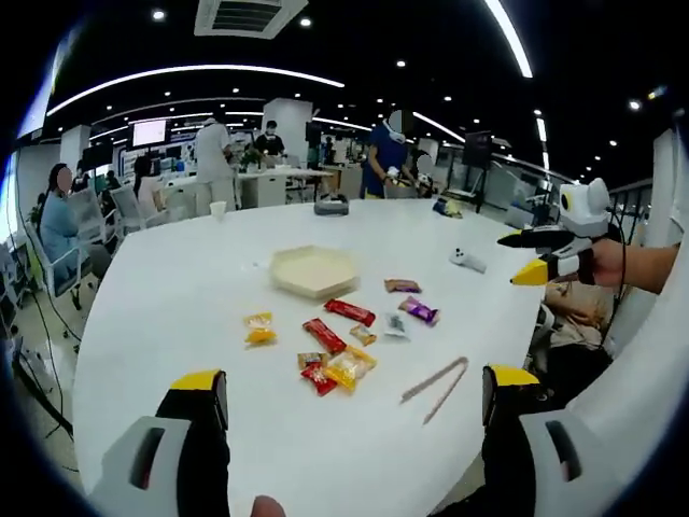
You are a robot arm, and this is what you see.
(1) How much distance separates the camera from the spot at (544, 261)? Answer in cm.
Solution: 19.4 cm
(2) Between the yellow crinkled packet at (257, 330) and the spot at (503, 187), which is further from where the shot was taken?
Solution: the spot at (503, 187)
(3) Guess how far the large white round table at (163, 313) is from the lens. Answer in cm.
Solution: 33.2 cm
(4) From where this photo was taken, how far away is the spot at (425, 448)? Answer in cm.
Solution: 19.7 cm
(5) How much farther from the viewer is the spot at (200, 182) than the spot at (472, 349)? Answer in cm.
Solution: 154.1 cm
